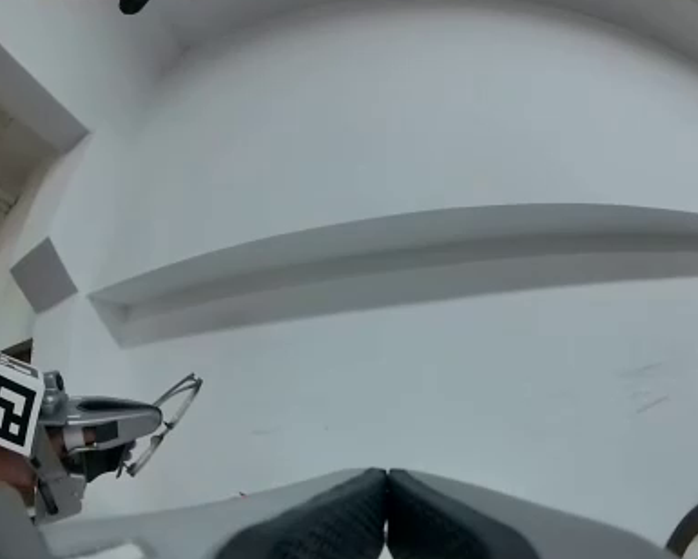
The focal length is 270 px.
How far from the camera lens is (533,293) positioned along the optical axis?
627 mm

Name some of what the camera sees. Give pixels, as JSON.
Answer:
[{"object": "glasses", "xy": [174, 400]}]

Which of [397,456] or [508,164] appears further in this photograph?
[508,164]

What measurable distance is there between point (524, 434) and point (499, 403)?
104 millimetres

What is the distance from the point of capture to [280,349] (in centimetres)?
71.2

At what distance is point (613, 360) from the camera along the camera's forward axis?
510mm

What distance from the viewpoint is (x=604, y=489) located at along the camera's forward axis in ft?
1.27

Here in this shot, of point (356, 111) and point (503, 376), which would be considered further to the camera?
point (356, 111)

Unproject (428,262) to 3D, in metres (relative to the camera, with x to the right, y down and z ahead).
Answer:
(0.212, -0.050, 0.717)

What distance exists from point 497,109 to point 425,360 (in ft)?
2.48

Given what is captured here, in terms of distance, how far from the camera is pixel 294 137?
0.78m

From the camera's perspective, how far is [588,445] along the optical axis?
44.7 cm

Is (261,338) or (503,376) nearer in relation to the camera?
(503,376)

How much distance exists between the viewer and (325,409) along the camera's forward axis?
629mm

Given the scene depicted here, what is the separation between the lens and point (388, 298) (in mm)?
701

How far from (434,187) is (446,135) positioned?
19.6cm

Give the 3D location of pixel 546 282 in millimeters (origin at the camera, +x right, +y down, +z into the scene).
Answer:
(530, -11, 631)

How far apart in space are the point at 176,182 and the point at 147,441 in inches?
33.00
